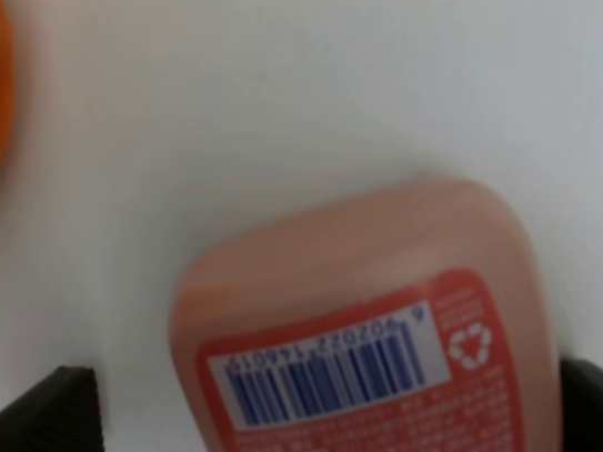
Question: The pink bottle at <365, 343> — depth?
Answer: 9.5 cm

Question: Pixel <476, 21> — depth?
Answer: 11.0 cm

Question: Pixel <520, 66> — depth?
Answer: 11.2 cm

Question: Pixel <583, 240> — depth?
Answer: 12.1 cm

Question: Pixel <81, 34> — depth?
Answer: 11.3 cm

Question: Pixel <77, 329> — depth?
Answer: 13.0 cm

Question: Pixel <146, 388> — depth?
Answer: 13.4 cm

